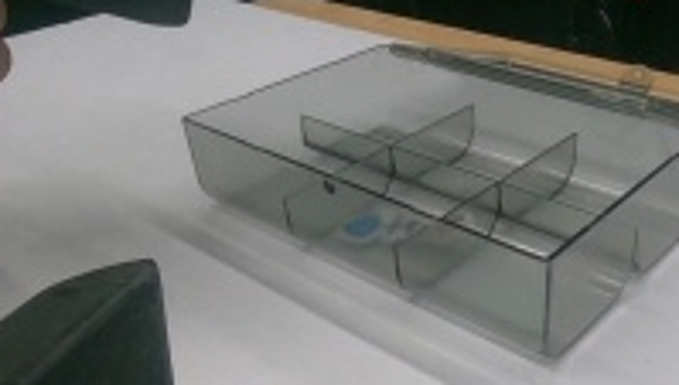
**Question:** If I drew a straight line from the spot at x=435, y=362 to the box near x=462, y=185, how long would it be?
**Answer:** approximately 0.116 m

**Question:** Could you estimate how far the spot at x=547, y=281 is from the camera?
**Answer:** approximately 0.211 m

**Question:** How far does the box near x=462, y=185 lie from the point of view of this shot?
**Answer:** approximately 0.336 m

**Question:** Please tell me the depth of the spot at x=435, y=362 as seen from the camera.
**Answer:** approximately 0.239 m

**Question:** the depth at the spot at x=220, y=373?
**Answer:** approximately 0.247 m

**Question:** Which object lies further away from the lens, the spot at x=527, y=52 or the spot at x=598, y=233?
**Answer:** the spot at x=527, y=52

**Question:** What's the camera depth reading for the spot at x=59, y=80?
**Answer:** approximately 0.529 m

